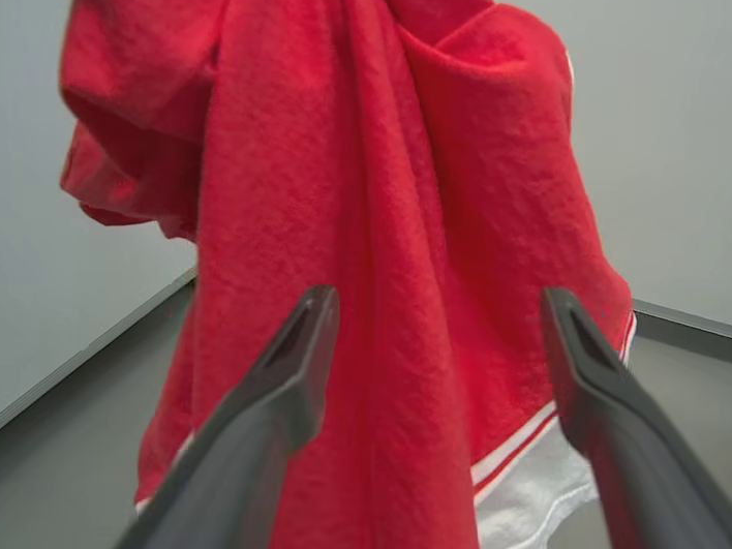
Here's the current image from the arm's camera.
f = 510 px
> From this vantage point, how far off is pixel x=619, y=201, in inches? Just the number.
23.0
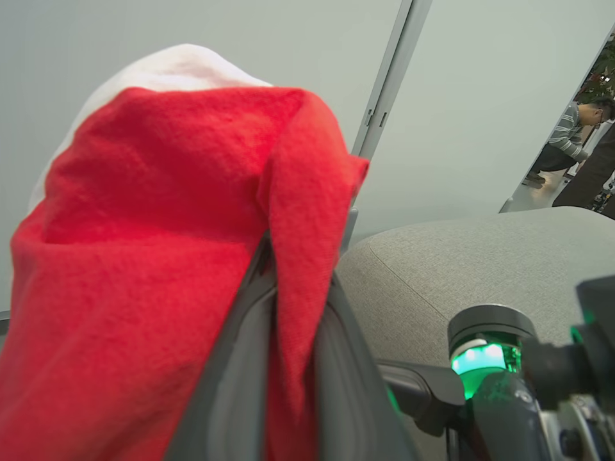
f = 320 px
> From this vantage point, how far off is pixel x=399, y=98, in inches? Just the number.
28.8
